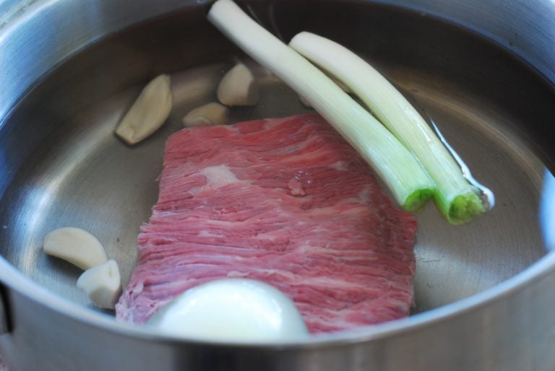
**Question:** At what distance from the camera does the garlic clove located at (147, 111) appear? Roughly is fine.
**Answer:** Approximately 19 in

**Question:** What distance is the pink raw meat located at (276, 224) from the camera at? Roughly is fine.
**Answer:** Approximately 16 in

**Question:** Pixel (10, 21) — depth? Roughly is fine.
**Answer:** Approximately 18 in

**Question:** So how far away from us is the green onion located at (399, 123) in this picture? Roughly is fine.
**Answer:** Approximately 17 in

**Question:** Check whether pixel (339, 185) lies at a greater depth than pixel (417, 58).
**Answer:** No

